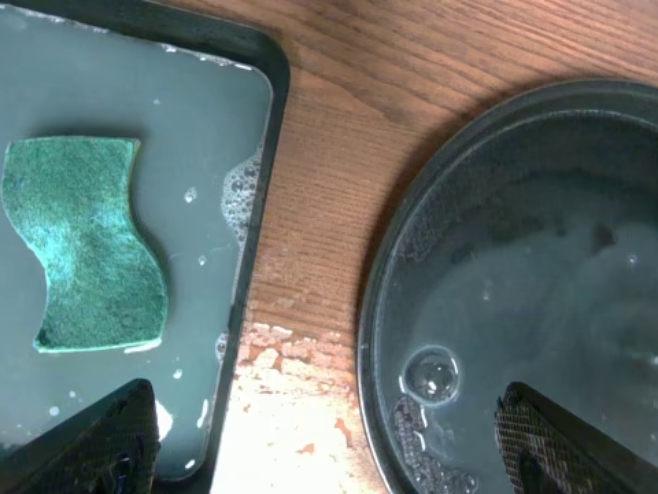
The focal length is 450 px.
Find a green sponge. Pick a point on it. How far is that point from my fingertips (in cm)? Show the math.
Where the fingertips would meet: pixel (323, 405), depth ≈ 9.5 cm
Green sponge: pixel (67, 172), depth ≈ 23.1 cm
Forward = object depth − fingertip depth = 23.1 − 9.5 = 13.6 cm
Right of the fingertips ≈ -13.5 cm
Down from the fingertips ≈ -7.3 cm
Straight-line distance = √(forward² + right² + down²) = √(13.6² + (-13.5)² + (-7.3)²) = 20.5 cm
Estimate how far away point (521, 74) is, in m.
0.31
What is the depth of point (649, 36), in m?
0.33
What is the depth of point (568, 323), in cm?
31.4
